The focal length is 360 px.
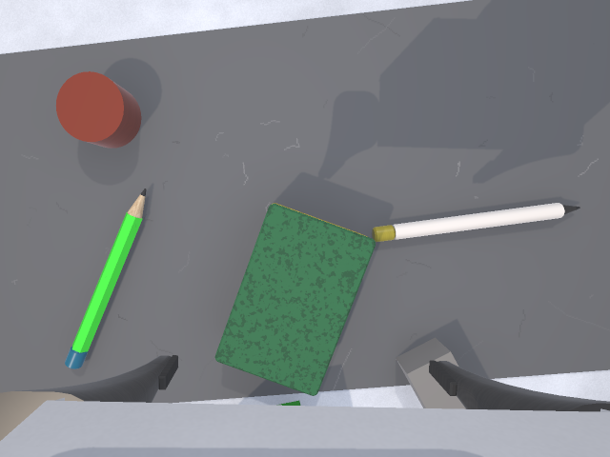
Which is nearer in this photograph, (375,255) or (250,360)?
(250,360)

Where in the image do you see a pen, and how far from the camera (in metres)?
[471, 222], 0.211 metres

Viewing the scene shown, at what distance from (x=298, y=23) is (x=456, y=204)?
0.446 feet

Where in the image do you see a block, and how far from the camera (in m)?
[423,380], 0.205 m

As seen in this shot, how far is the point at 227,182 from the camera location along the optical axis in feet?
0.685

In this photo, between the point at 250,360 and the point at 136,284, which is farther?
the point at 136,284

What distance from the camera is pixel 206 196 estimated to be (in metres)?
0.209

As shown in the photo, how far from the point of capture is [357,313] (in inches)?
8.67

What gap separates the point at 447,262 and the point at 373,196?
0.191 feet

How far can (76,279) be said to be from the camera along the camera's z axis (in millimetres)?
207

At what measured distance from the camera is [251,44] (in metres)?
0.204

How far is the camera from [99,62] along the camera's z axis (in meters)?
0.198

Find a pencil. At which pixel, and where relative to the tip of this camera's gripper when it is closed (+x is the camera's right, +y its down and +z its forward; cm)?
(106,284), offset (-11.4, -1.0, 8.6)

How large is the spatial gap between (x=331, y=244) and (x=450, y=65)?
0.403 ft

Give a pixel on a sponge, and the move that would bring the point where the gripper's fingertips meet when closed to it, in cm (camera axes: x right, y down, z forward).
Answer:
(294, 299), offset (-0.5, -0.6, 7.3)

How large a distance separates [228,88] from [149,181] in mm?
71

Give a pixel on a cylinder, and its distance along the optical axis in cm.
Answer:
[97, 110], 17.8 cm

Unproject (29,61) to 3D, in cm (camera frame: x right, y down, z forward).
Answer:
(-15.9, -9.6, 19.6)

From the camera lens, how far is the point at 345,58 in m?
0.208

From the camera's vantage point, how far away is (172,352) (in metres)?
0.215

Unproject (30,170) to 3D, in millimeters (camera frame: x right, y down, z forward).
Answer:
(-162, -34, 200)
